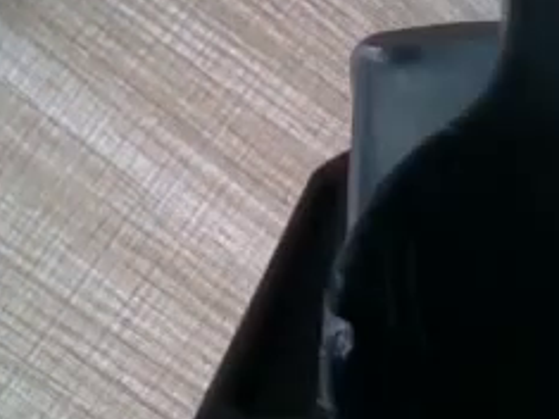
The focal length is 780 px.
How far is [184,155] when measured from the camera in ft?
0.573

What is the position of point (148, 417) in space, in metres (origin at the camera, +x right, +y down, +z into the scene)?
(-0.028, 0.047, 0.181)

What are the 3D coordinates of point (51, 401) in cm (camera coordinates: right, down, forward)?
(-4.9, 4.2, 18.2)

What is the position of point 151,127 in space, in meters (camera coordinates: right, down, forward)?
(-0.026, -0.017, 0.175)

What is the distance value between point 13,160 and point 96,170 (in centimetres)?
1.7

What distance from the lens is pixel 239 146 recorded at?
17.3 cm

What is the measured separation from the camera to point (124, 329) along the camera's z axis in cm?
17.9

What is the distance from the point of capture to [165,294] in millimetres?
178

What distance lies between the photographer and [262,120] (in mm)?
173

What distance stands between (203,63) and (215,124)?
1.3cm

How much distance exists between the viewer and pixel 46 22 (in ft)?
0.573

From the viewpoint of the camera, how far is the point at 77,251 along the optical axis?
17.9 centimetres

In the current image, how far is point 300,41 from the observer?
170 millimetres

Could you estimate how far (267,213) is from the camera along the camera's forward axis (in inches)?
6.86
